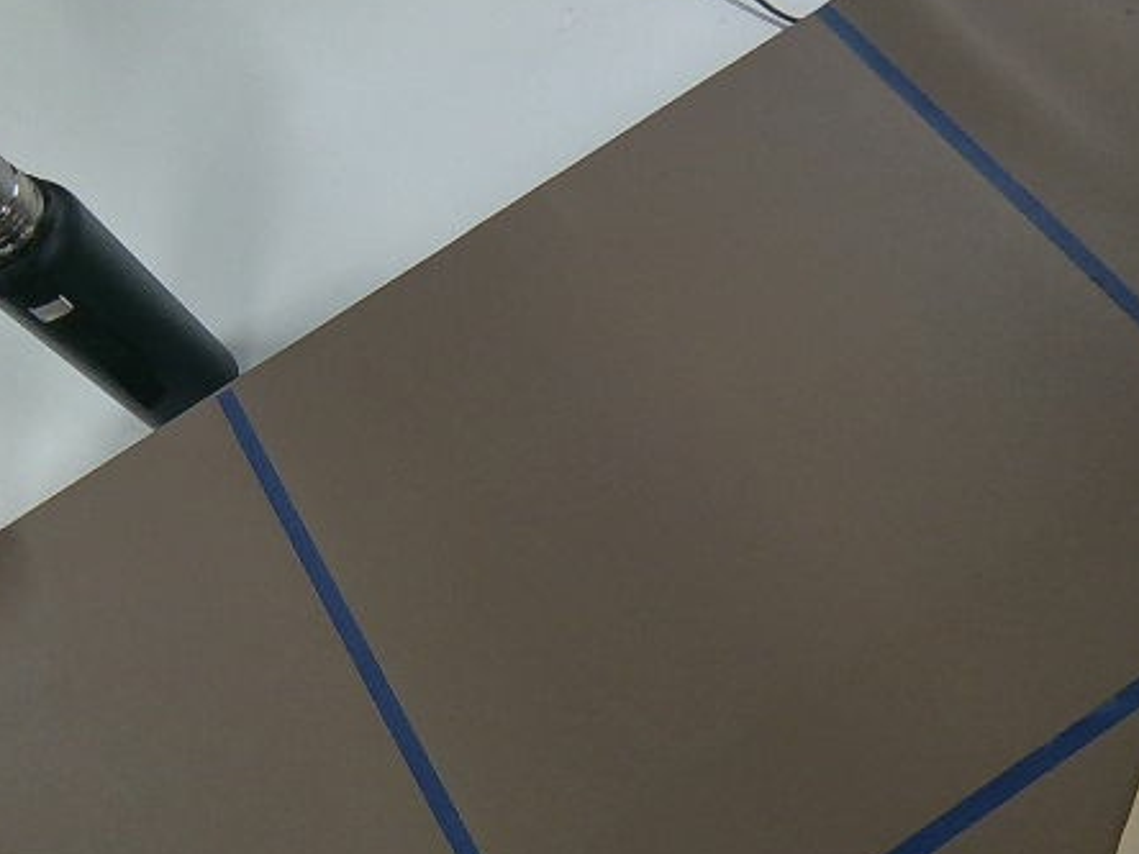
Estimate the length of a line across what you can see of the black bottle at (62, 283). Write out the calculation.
Actual size ≈ 6.8 cm
Edges: (22, 324), (111, 235)
Size in pixels = √((111 - 22)² + (324 - 235)²) = 126 px
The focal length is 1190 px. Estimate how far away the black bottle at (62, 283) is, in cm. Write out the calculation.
Depth = focal length · actual size / size in pixels = 1190 · 6.8 / 126 = 64.2 cm
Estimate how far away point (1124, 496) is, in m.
0.539
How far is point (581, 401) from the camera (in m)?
0.612
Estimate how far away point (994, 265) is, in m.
0.596
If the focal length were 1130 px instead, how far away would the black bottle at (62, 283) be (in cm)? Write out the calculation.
Depth = focal length · actual size / size in pixels = 1130 · 6.8 / 126 = 61.0 cm
